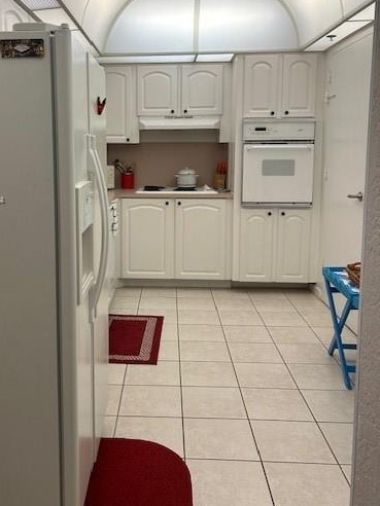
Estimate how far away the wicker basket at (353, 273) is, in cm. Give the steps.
Opposite edges: (359, 262), (357, 288)
Actual size ≈ 15.2 cm
Apparent size = √((359 - 357)² + (288 - 262)²) = 26 px
Focal length ≈ 480 px
Depth = focal length · actual size / apparent size = 480 · 15.2 / 26 = 280.6 cm
